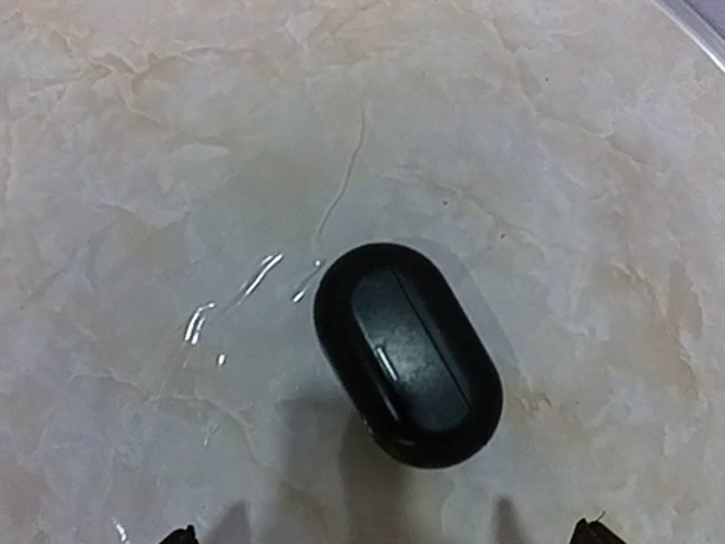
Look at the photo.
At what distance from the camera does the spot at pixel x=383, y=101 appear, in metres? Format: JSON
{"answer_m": 0.181}

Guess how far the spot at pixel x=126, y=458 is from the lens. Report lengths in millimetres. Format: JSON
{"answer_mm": 148}

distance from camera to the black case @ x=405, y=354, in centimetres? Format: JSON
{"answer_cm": 13.5}

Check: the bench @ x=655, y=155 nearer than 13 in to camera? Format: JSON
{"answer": true}

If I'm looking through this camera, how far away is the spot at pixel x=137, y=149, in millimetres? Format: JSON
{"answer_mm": 176}

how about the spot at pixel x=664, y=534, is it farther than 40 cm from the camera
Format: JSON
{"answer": false}

